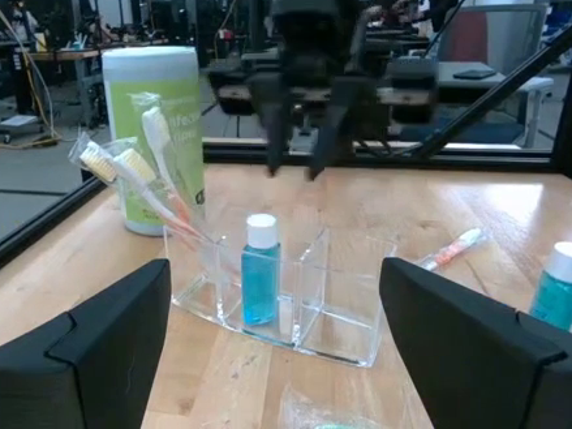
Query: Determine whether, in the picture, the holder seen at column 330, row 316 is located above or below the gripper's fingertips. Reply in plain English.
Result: The holder seen at column 330, row 316 appears below the gripper's fingertips in the picture.
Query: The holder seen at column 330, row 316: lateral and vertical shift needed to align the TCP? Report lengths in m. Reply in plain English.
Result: The horizontal and vertical correction to target the holder seen at column 330, row 316 is 0.074m to the right and 0.171m down.
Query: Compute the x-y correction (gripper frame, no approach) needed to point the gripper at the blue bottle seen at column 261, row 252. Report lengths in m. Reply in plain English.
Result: To line the gripper up with the blue bottle seen at column 261, row 252 in its own frame, it should move 0.011m to the right and 0.103m down.
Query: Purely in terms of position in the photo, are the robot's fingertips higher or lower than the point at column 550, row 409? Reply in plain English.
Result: In the photo, the robot's fingertips appear higher than the point at column 550, row 409.
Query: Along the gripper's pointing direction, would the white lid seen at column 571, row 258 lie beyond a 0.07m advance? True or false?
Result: true
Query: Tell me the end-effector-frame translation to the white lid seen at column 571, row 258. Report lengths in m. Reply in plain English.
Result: The hand-frame displacement from the fingertips to the white lid seen at column 571, row 258 is 0.204m to the right, 0.071m down and 0.141m forward.
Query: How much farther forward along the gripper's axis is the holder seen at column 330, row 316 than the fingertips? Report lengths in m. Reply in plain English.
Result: To be level with the holder seen at column 330, row 316, the gripper must still advance 0.221m.
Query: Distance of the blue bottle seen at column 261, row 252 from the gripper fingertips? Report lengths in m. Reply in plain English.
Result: The separation between the fingertips and the blue bottle seen at column 261, row 252 measures 0.236m.
